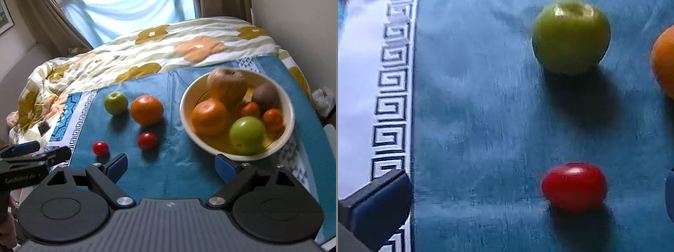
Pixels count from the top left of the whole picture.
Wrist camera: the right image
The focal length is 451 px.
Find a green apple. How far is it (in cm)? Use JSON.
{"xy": [572, 37], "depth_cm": 28.3}
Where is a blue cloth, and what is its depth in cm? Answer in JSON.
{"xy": [487, 77], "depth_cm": 31.0}
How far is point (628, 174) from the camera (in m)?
0.261
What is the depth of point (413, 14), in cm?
35.3
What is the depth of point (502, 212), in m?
0.243
